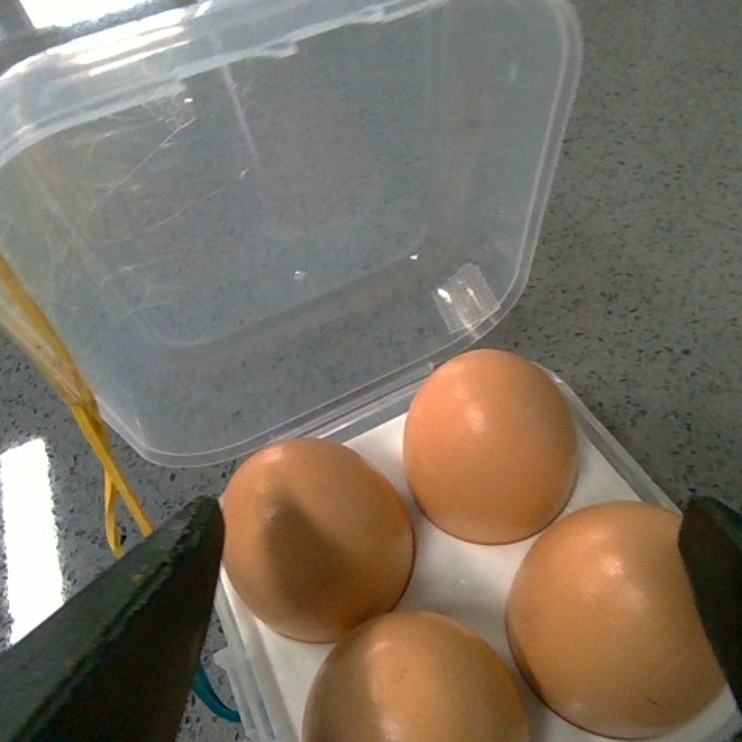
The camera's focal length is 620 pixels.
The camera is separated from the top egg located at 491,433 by 13.0 cm.
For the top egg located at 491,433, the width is 3.9 cm.
